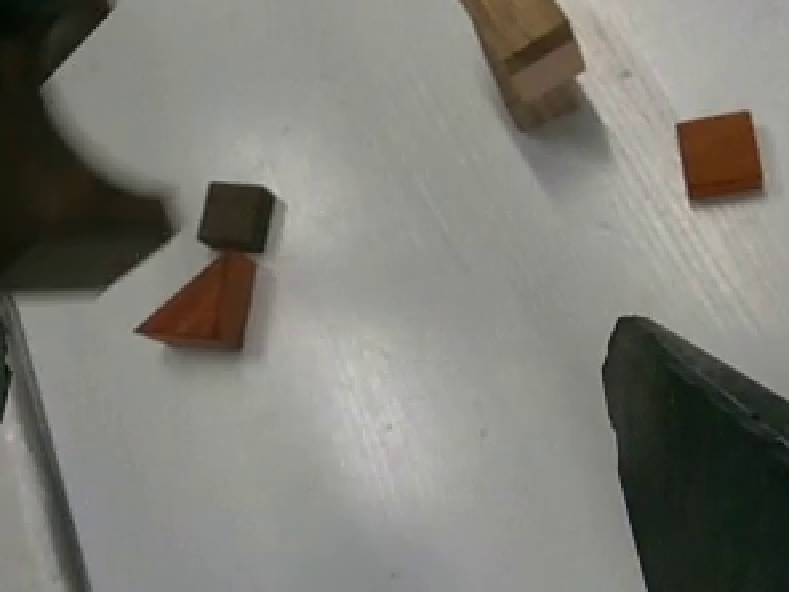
Panning which way, left or right, would bring the reddish-brown cube near (721, 145) through the centre of the view before it exits? Right
The reddish-brown cube near (721, 145) is not as close as the dark block near (241, 209) to which side edge of the photo, left or right? Left
